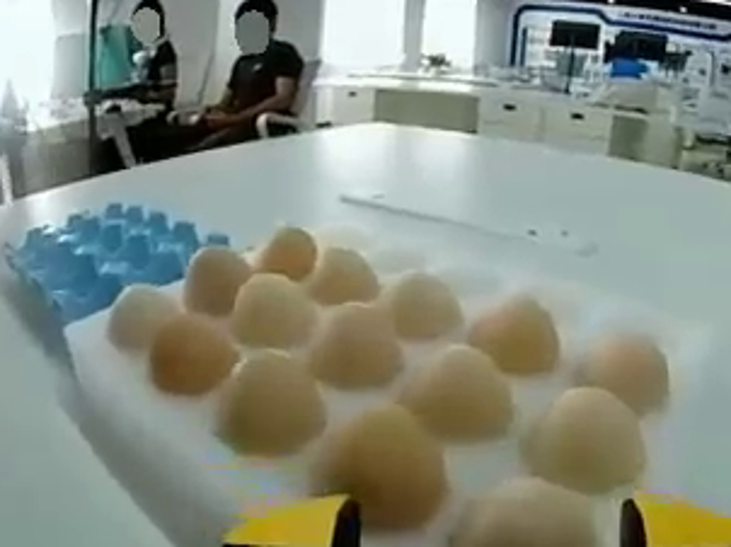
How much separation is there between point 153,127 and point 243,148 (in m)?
1.595

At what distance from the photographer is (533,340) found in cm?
21.8

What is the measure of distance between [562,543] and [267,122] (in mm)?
2221

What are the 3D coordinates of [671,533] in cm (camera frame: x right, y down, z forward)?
(5.6, 5.2, 7.6)

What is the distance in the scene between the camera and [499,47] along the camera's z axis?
232.71 inches

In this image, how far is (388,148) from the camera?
3.081 ft

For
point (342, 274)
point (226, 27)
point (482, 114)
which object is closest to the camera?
point (342, 274)

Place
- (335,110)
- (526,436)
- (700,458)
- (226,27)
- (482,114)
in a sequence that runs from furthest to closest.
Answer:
(226,27) → (335,110) → (482,114) → (700,458) → (526,436)

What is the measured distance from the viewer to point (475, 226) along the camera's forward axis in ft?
1.677

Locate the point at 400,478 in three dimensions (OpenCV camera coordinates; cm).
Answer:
(0.8, 5.9, 14.0)

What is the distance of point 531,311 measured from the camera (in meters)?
0.225

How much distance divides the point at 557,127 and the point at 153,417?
2.783 meters

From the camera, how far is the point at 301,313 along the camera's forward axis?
246mm

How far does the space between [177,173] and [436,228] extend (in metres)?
0.478

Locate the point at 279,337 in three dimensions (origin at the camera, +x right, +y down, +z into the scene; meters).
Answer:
(-0.041, 0.030, 0.236)

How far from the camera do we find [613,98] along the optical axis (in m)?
2.485

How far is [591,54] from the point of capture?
15.499ft

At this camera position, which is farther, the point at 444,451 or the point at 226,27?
the point at 226,27

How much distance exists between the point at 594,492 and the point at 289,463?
4.05 inches

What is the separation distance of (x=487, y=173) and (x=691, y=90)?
3064mm

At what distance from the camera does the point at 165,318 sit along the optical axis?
0.780ft

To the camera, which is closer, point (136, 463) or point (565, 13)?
point (136, 463)

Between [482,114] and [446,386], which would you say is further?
[482,114]
